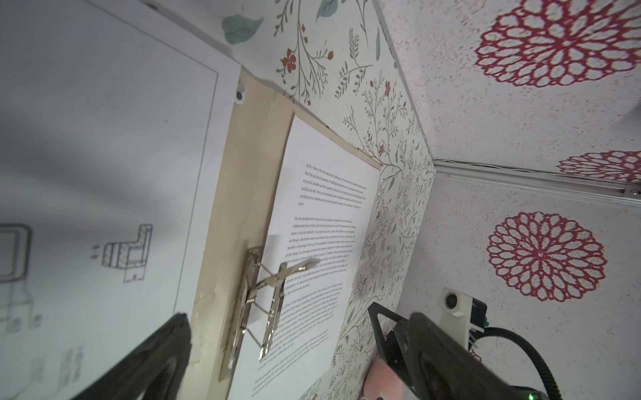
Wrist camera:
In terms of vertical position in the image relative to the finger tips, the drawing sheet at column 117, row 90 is further up.
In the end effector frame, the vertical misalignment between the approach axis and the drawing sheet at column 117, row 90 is 84 millimetres up.
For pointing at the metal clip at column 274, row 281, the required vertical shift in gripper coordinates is down.
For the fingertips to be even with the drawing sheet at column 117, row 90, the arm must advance 39 millimetres.
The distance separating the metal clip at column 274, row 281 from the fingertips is 73 millimetres.
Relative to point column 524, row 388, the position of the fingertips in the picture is higher.
